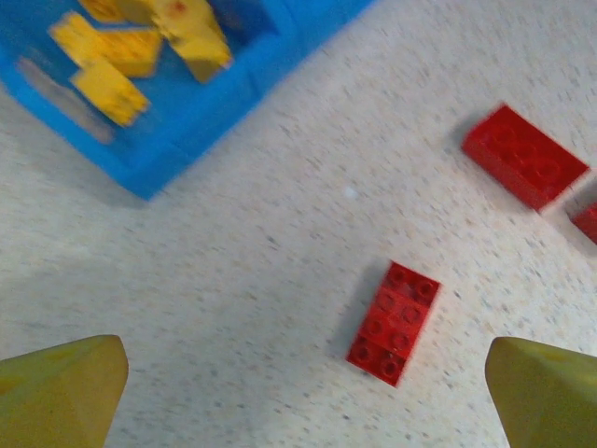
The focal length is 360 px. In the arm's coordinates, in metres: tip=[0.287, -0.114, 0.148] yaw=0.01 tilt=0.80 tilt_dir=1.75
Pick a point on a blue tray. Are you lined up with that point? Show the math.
Blue tray: pixel (272, 35)
Where the gripper would land if lowered vertically: (343, 349)
Offset right in the picture ≈ -0.035 m
Offset up in the picture ≈ 0.189 m
Picture right, in the arm's axes = (cos(yaw), sin(yaw)) = (cos(0.01), sin(0.01)) = (1.000, 0.010)
Picture up, in the arm's axes = (-sin(yaw), cos(yaw)) = (-0.010, 1.000)
Move = offset right × picture right + offset up × picture up = -0.035 × (1.000, 0.010) + 0.189 × (-0.010, 1.000) = (-0.037, 0.189) m
Goal = tip + move = (0.287, -0.114) + (-0.037, 0.189) = (0.250, 0.075) m
Distance to move = √((-0.037)² + 0.189²) = 0.193 m
Lined up (within 0.02 m)? 0.193 ≥ 0.02, so no
